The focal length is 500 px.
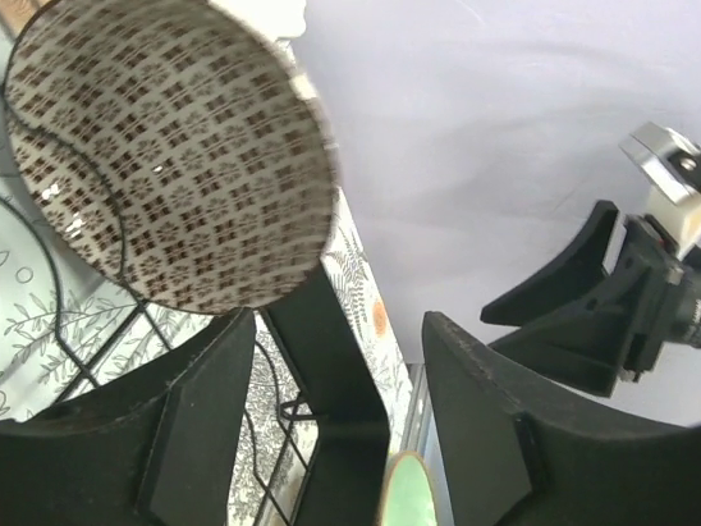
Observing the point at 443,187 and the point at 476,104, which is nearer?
the point at 476,104

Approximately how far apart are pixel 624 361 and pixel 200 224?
0.918ft

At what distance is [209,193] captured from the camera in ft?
0.65

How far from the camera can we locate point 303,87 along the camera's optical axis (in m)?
0.15

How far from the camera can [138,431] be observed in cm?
6.8

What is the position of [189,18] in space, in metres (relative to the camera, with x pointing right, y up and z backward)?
(-0.048, 0.073, -0.149)

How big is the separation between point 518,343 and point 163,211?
0.782ft

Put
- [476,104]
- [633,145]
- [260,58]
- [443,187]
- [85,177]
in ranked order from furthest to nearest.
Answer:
[443,187] > [476,104] > [633,145] > [85,177] > [260,58]

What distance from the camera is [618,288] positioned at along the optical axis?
0.29 m

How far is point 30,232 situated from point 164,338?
8.0 centimetres

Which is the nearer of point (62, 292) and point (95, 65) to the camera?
point (95, 65)

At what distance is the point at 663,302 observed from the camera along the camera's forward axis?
0.960 feet

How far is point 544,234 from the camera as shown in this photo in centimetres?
49.9

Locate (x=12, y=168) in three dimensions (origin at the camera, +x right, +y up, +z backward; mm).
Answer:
(-126, 35, -183)

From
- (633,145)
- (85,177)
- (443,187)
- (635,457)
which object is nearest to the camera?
(635,457)

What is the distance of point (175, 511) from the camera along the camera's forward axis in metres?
0.08

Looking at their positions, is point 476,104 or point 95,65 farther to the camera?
point 476,104

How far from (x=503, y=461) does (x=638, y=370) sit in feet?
0.95

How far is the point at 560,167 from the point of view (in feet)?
1.50

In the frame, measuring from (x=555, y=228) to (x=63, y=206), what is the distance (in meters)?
0.43

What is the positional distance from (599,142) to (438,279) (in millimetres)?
214

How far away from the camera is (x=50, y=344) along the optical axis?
18.8 centimetres

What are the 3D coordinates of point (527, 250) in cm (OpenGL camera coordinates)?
(18.1, 1.3, -51.4)
